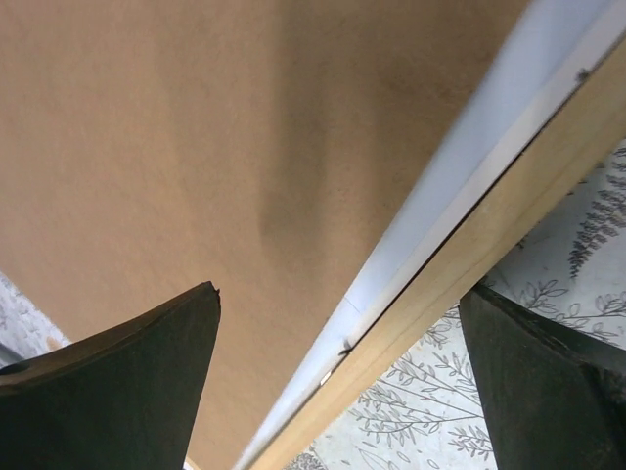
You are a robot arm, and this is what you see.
Find the distance between the point at (172, 168) and the camera.
[1] 135 mm
[2] 194 mm
-> [2]
How far into the scene is the point at (63, 422), counting from the camera?
[1] 187 mm
[2] 70 mm
[3] 42 mm
[4] 114 mm
-> [2]
So how far is the point at (505, 26) from the point at (172, 168)?
[1] 145 mm
[2] 80 mm
-> [1]
Estimate, in the real 3D scene, the distance from the point at (262, 38) to the point at (373, 73).
[1] 41 mm
[2] 73 mm
-> [1]
